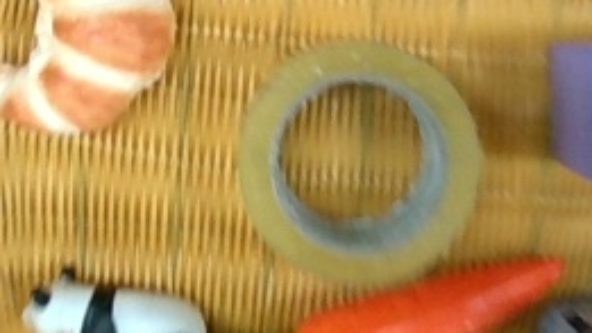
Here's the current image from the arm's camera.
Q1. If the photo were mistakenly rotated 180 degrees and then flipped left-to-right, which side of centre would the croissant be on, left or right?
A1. left

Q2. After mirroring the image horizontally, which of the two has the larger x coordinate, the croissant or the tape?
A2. the croissant

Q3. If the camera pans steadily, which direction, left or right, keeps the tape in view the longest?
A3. right

